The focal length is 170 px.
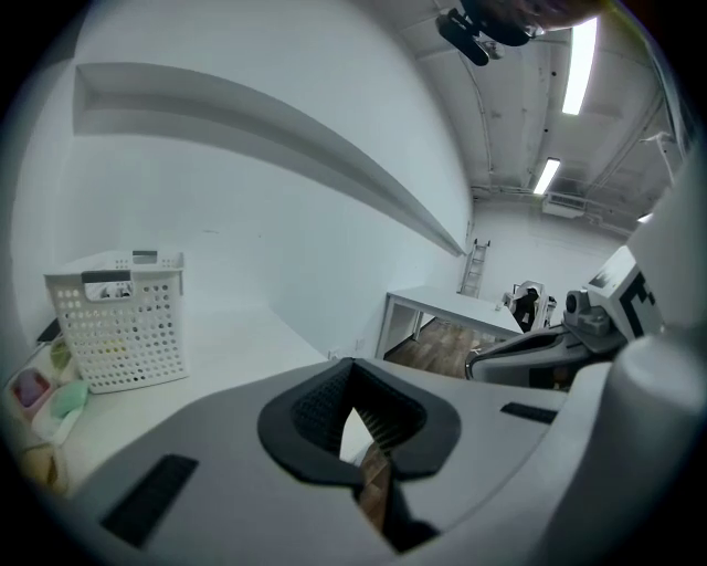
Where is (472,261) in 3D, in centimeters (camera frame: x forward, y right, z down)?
(395.4, 322.6, -48.5)

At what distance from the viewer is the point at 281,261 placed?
2.134 feet

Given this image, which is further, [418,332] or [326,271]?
[418,332]

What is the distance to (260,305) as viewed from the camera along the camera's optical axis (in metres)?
0.617

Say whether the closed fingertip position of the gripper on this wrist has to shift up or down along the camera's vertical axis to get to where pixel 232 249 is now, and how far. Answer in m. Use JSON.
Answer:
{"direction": "up", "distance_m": 0.158}

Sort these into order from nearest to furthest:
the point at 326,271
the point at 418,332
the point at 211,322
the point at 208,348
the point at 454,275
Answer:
the point at 208,348 → the point at 211,322 → the point at 326,271 → the point at 418,332 → the point at 454,275

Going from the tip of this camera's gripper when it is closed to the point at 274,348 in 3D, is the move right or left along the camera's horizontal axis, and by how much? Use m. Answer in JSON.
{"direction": "left", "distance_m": 0.212}

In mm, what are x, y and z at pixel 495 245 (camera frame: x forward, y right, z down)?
(3542, 3714, -872)

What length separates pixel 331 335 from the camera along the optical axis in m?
0.963

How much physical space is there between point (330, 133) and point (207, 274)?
68.1 centimetres

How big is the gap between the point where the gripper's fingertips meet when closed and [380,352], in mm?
1473

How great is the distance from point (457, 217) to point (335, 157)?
248.5 cm

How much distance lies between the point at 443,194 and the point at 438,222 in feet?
1.170

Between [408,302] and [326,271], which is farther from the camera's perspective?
[408,302]

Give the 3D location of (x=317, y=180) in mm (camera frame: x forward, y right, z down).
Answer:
(683, -161, -447)

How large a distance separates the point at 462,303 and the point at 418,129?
147.1 centimetres

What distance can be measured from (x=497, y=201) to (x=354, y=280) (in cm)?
503.3

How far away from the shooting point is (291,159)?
56.9cm

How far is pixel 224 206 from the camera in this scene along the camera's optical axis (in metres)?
0.448

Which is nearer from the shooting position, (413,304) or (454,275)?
(413,304)

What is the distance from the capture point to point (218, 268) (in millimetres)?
476

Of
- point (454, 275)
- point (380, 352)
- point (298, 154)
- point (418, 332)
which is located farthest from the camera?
point (454, 275)

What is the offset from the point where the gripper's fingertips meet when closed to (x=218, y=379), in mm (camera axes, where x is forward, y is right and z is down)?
(132, -270, 142)

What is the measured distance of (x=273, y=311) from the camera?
663 millimetres

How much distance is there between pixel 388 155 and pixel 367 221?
40.0 cm

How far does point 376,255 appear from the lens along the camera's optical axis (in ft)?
3.716

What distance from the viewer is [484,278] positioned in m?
3.737
